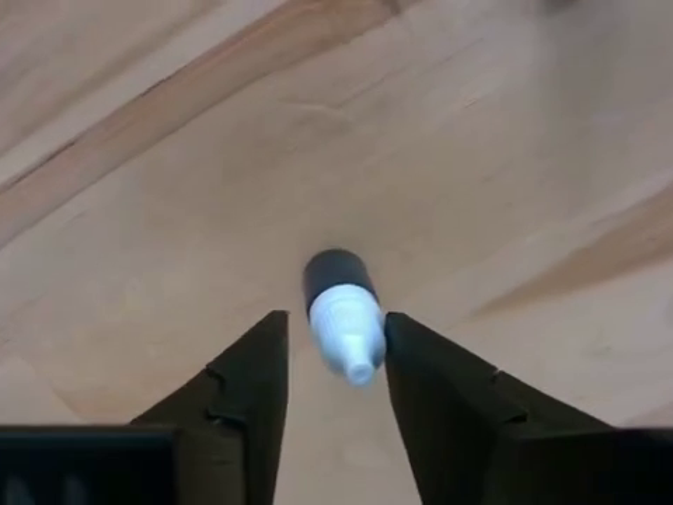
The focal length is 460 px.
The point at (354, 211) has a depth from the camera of 5 inches.
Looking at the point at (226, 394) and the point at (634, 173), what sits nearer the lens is the point at (226, 394).
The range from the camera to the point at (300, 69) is 5 inches.
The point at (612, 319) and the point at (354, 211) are 4 inches apart.
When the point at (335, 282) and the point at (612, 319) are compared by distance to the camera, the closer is the point at (335, 282).
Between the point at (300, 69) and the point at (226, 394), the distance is 4 inches.
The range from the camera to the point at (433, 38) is 5 inches.
